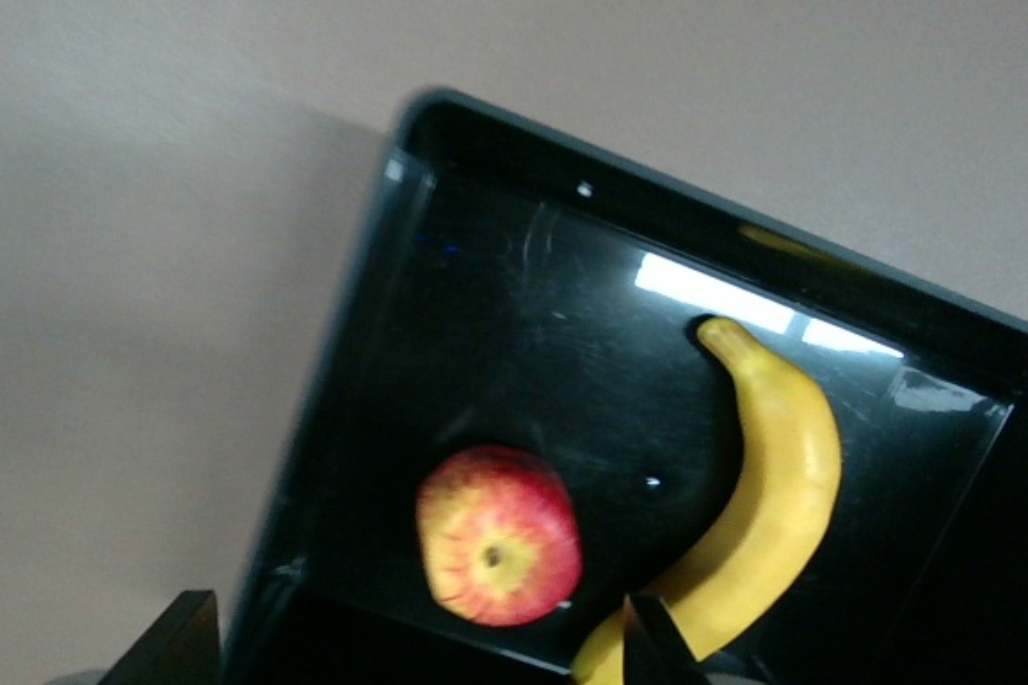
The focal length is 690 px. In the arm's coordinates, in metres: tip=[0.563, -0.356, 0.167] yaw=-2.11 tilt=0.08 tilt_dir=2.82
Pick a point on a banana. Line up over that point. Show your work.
Banana: pixel (762, 506)
Where the gripper would land: (435, 462)
Offset right in the picture ≈ 0.146 m
Offset up in the picture ≈ -0.024 m
Picture right, in the arm's axes = (cos(yaw), sin(yaw)) = (cos(-2.11), sin(-2.11)) = (-0.513, -0.858)
Picture up, in the arm's axes = (-sin(yaw), cos(yaw)) = (0.858, -0.513)
Move = offset right * picture right + offset up * picture up = 0.146 * (-0.513, -0.858) + (-0.024) * (0.858, -0.513) = (-0.095, -0.113) m
New position = tip + move = (0.563, -0.356) + (-0.095, -0.113) = (0.468, -0.469) m
Distance to move = sqrt((-0.095)^2 + (-0.113)^2) = 0.148 m
Lined up already (within 0.02 m)? 0.148 >= 0.02, so no
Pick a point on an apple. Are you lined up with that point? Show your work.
Apple: pixel (498, 536)
Where the gripper would land: (435, 462)
Offset right in the picture ≈ 0.025 m
Offset up in the picture ≈ -0.021 m
Picture right, in the arm's axes = (cos(yaw), sin(yaw)) = (cos(-2.11), sin(-2.11)) = (-0.513, -0.858)
Picture up, in the arm's axes = (-sin(yaw), cos(yaw)) = (0.858, -0.513)
Move = offset right * picture right + offset up * picture up = 0.025 * (-0.513, -0.858) + (-0.021) * (0.858, -0.513) = (-0.031, -0.011) m
New position = tip + move = (0.563, -0.356) + (-0.031, -0.011) = (0.532, -0.367) m
Distance to move = sqrt((-0.031)^2 + (-0.011)^2) = 0.033 m
Lined up (within 0.02 m)? 0.033 >= 0.02, so no
